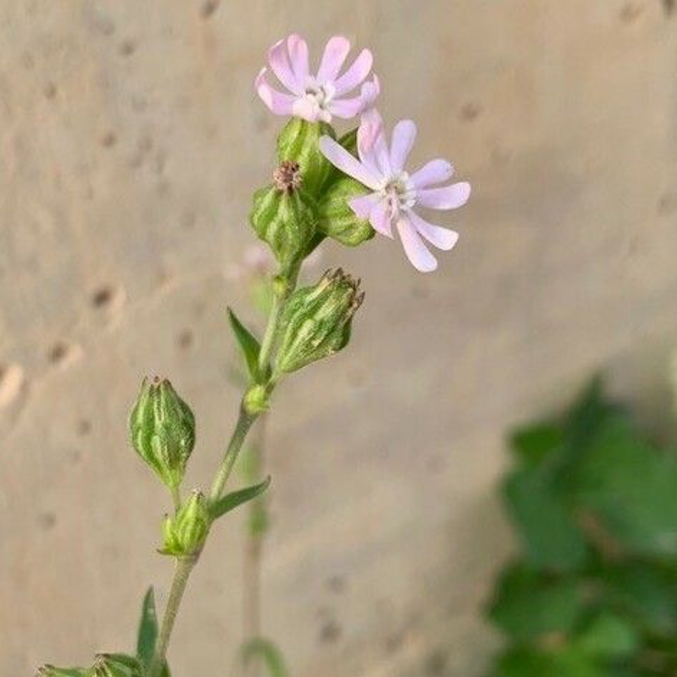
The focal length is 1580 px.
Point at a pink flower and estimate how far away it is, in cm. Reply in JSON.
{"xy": [398, 187], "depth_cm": 19.8}
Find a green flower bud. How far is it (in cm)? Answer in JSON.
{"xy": [163, 430], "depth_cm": 20.3}
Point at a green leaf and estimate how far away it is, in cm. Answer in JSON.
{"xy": [544, 521], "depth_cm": 34.0}
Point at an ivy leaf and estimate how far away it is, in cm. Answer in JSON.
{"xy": [535, 602], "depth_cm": 35.1}
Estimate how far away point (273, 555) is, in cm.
33.2
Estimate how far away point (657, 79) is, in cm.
31.9
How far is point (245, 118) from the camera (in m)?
0.27
